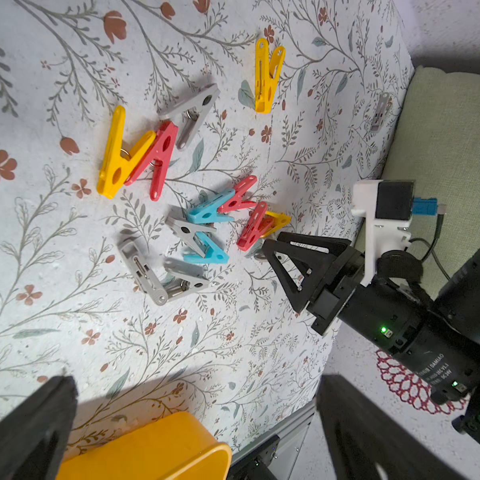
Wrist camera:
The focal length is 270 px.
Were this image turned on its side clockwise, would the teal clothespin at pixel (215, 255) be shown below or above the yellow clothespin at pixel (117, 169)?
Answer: below
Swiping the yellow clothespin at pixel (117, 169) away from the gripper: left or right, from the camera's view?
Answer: left
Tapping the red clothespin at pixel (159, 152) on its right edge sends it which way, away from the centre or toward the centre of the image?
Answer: away from the centre
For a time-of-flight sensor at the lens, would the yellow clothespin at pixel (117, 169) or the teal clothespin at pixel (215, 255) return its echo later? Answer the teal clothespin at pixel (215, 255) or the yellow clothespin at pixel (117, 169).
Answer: the teal clothespin
